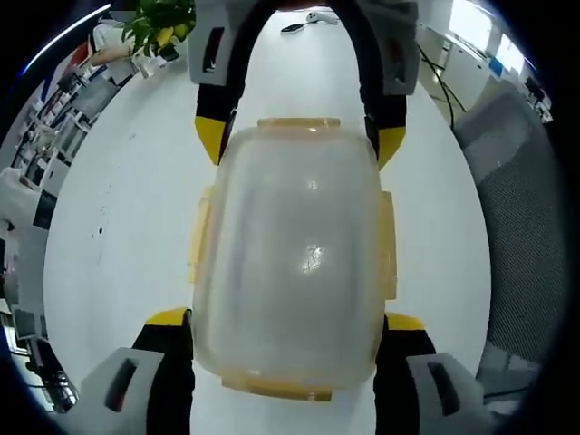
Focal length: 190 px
Estimate the camera's range to the spot at (x=269, y=71).
Answer:
0.283 m
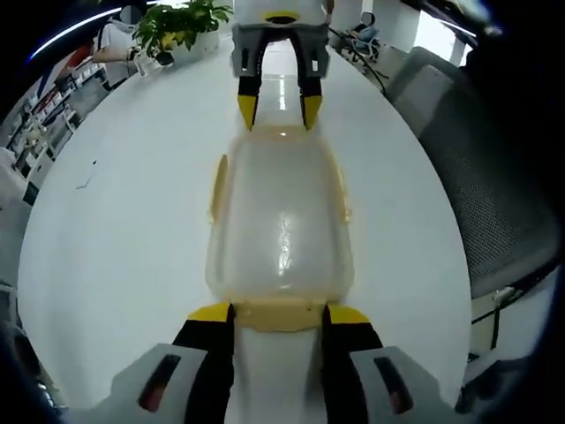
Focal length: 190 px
Estimate the camera's range to the yellow latch at pixel (x=281, y=314).
Answer:
0.113 m
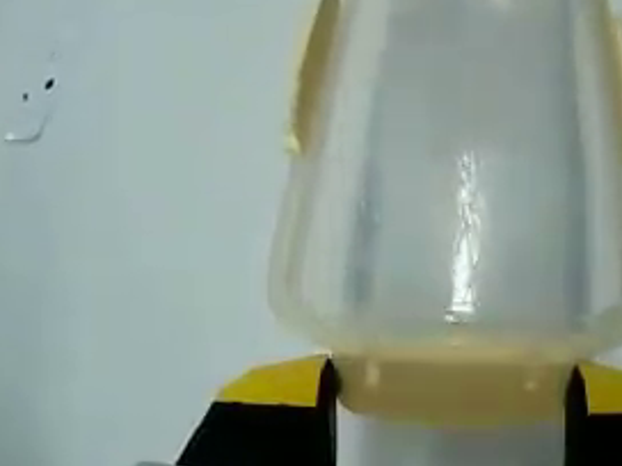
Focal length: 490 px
Estimate the camera's range to the spot at (x=483, y=53).
Answer:
0.181 m
